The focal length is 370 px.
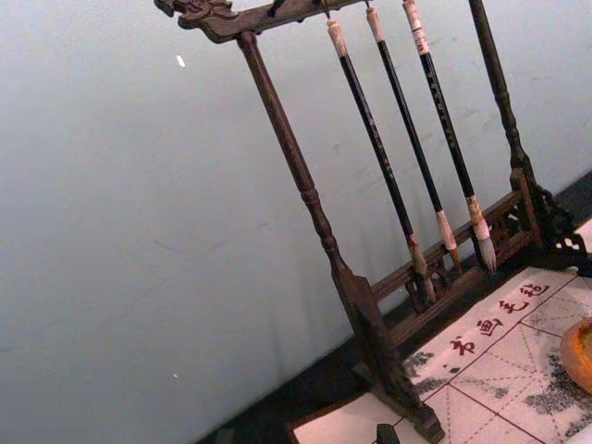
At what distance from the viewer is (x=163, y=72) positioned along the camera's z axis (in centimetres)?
32.8

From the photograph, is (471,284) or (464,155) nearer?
(471,284)

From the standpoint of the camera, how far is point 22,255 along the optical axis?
314 mm

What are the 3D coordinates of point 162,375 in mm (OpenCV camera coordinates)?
(-139, 163, 372)

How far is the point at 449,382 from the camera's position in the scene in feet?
0.816

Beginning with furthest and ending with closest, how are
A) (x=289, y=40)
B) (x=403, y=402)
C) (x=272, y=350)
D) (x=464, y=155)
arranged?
(x=464, y=155), (x=272, y=350), (x=289, y=40), (x=403, y=402)

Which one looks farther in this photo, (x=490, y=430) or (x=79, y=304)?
(x=79, y=304)

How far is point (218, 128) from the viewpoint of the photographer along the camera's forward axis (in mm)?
353

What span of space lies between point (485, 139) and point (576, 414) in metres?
0.343

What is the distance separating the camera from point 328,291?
16.64 inches

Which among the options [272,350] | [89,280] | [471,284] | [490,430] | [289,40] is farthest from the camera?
[272,350]

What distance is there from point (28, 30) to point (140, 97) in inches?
3.67

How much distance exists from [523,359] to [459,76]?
0.332 metres

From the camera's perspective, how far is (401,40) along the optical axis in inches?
15.92

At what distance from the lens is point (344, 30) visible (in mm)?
380

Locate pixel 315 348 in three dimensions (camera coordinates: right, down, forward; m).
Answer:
(0.022, 0.155, 0.428)

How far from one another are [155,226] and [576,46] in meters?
0.591

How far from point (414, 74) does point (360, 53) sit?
0.242 ft

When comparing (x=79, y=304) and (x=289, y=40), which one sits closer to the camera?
(x=79, y=304)

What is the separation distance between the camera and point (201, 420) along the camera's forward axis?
393 millimetres

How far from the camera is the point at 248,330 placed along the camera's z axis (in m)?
0.396

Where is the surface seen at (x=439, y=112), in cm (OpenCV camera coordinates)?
(10.9, -8.0, 27.8)

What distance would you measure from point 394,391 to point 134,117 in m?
0.309
